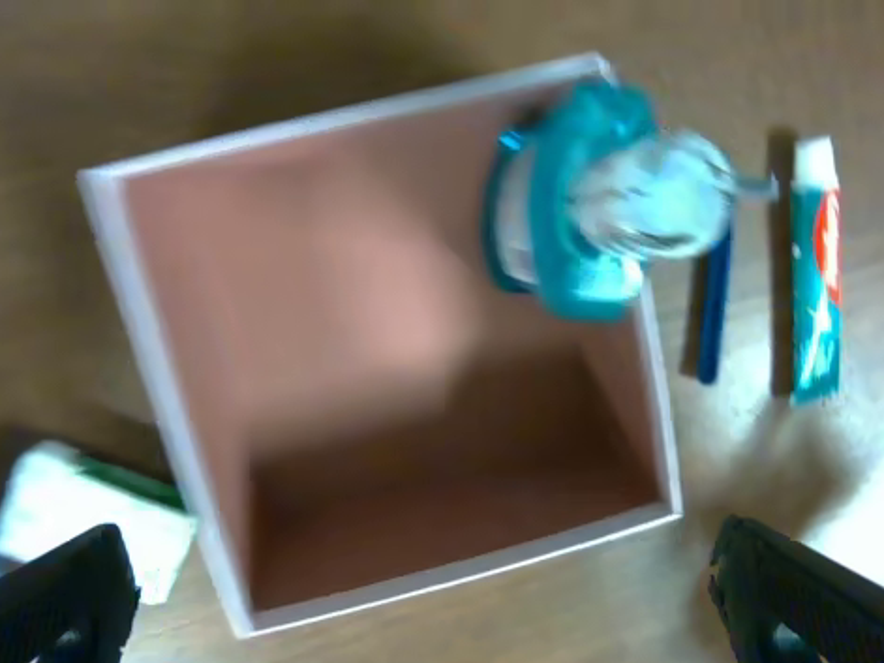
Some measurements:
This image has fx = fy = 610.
The left-right offset of the toothpaste tube near [815, 179] with respect to the end effector is 0.201 m to the right.
The along-axis distance from the fingertips to the toothpaste tube near [815, 179] works out to 0.252 m.
